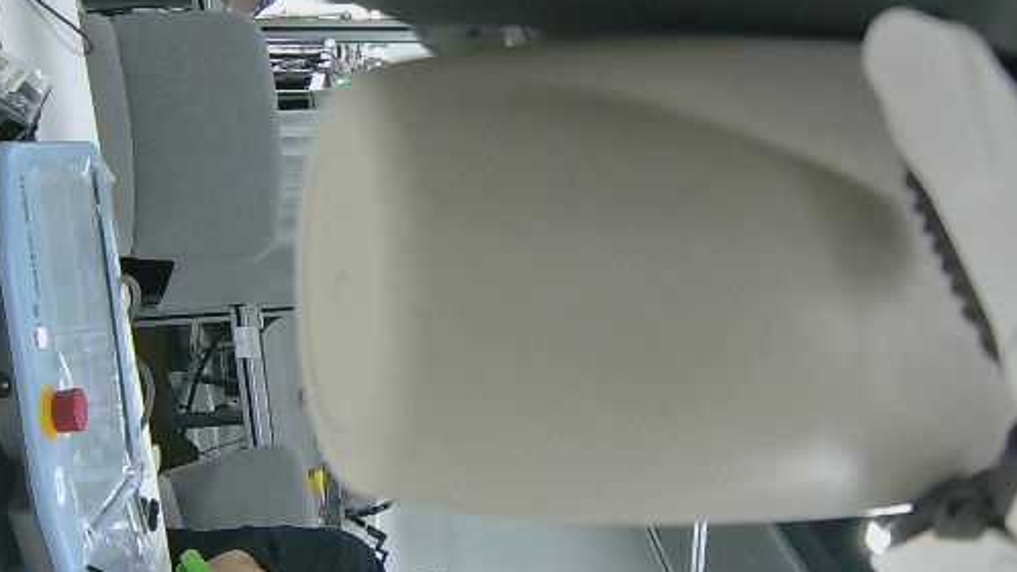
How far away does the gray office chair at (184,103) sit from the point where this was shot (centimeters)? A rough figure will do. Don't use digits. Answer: one hundred sixty-three centimetres
